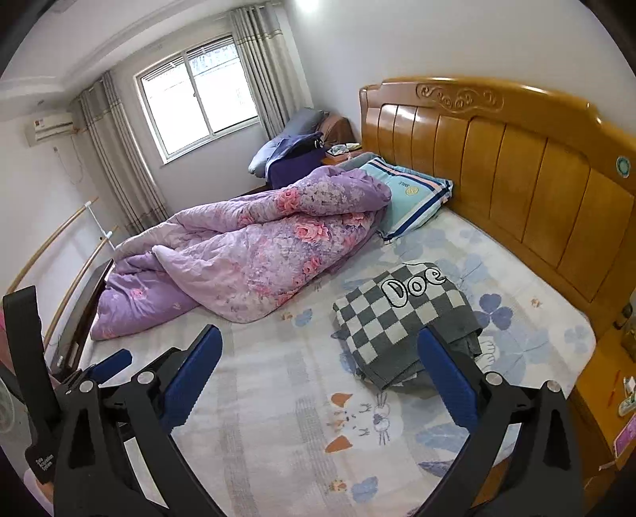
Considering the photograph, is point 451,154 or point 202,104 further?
point 202,104

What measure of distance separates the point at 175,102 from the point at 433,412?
12.200 ft

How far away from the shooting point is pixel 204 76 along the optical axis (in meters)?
2.25

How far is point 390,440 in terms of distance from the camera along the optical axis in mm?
448

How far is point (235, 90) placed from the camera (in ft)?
8.20

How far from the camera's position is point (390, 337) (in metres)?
0.57

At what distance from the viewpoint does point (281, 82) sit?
2429 millimetres

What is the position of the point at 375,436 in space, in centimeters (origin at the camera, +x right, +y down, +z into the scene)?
(13.9, 42.0, 46.6)

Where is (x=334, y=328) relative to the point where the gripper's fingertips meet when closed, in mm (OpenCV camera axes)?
(49, 173, 619)

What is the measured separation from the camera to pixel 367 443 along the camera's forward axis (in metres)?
0.46

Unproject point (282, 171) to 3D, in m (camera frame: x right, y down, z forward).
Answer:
(-0.319, -0.805, 2.086)

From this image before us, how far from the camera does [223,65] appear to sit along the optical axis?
226.2cm

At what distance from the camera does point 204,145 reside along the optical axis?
2.65 meters

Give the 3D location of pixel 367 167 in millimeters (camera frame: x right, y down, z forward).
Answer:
(296, -555, 1361)

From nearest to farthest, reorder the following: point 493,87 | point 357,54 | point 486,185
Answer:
point 493,87
point 486,185
point 357,54

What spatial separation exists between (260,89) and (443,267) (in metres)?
2.92

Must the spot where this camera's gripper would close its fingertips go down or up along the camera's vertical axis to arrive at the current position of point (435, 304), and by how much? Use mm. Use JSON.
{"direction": "down", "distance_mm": 71}

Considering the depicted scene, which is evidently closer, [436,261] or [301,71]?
[436,261]

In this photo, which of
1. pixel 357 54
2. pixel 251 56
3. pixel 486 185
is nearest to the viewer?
pixel 486 185

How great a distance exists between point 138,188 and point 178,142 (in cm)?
80.8

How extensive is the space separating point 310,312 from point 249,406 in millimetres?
373

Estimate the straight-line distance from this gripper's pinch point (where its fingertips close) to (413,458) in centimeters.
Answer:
53.9

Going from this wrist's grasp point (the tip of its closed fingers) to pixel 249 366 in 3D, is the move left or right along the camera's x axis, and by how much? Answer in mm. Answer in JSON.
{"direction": "left", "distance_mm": 218}

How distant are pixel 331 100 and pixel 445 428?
2.71 m

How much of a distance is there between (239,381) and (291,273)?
0.41 metres

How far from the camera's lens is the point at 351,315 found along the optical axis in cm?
68.3

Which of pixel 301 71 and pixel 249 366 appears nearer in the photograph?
pixel 249 366
